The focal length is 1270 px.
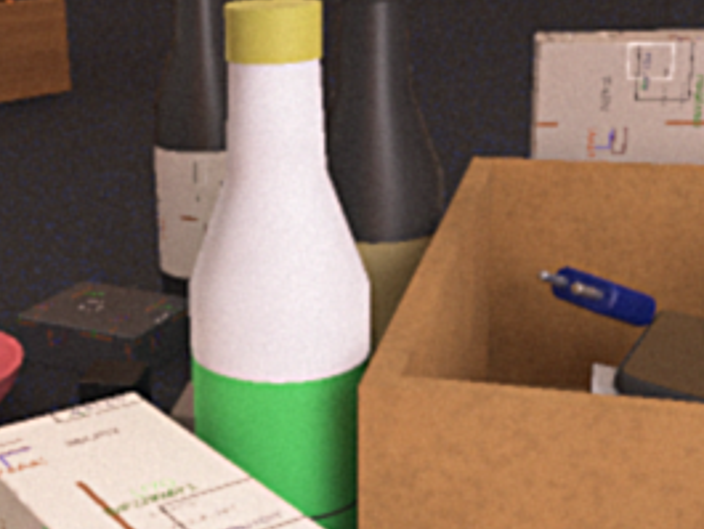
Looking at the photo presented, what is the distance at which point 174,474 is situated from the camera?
0.39 meters

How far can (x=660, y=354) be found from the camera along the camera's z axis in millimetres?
523

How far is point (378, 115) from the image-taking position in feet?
1.77

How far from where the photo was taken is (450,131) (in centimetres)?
128.6

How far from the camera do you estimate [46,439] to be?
40.5 cm

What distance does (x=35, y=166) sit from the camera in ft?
3.85

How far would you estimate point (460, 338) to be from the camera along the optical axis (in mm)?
561

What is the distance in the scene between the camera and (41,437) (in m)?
0.41

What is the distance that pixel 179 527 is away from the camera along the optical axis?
1.164ft
